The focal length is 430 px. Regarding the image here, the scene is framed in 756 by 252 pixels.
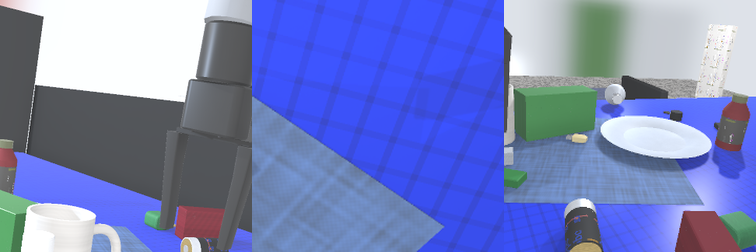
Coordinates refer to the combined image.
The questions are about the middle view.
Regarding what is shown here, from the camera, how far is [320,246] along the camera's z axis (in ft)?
0.731

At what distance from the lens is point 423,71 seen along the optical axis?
18.7 centimetres

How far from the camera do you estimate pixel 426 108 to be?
0.641 feet

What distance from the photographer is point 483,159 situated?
0.692 ft

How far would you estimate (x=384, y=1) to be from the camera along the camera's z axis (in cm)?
17.1

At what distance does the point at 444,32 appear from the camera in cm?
18.1

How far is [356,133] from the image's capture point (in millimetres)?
197
